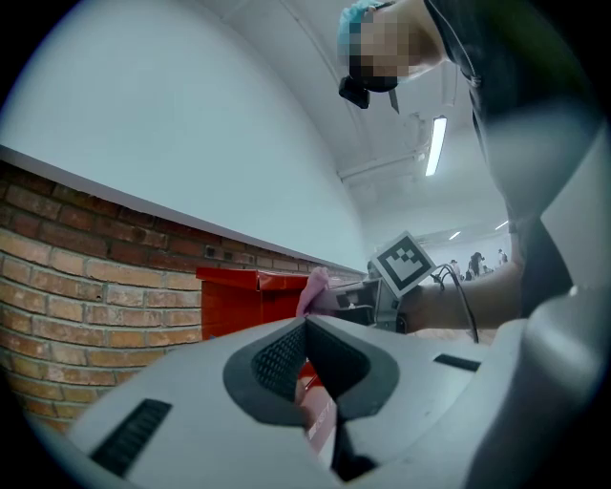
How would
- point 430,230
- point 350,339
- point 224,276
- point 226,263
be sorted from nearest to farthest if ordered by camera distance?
point 350,339 < point 224,276 < point 226,263 < point 430,230

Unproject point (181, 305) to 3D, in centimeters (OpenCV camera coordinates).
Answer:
(-38.5, 18.9, 35.1)

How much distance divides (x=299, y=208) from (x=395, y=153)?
76.21 inches

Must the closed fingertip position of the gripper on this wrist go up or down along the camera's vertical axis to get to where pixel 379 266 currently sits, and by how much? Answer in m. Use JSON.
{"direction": "up", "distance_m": 0.025}

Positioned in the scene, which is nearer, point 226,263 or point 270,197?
point 226,263

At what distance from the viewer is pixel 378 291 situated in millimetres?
172

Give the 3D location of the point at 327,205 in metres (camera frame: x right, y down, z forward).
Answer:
(0.210, -0.363, 1.308)

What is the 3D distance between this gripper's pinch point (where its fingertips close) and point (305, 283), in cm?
13.2

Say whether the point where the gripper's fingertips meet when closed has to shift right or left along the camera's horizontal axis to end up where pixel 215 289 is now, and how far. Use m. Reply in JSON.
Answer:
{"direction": "left", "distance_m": 0.162}

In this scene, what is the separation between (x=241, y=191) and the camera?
473mm

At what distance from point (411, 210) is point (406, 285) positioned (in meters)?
3.515

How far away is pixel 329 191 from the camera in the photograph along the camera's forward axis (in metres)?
1.451

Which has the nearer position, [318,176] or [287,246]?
[287,246]

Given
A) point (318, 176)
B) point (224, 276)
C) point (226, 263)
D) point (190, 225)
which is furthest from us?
point (318, 176)

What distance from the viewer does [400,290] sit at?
15.5 cm

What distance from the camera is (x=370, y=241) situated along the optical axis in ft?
10.408

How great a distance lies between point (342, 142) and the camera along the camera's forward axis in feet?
5.761

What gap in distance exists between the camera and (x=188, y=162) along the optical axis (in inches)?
12.08

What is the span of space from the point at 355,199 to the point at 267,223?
2887mm

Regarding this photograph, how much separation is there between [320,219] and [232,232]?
750 mm

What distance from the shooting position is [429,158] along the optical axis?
155.9cm

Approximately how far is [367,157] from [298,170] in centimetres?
172.1

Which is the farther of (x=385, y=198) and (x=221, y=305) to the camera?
(x=385, y=198)

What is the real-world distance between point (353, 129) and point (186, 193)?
2.093 m

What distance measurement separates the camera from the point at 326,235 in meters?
1.160

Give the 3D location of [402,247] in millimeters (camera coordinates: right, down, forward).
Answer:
(126, 4, 167)

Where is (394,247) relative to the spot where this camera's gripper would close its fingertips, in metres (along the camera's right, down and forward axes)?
(0.109, -0.049, 0.062)
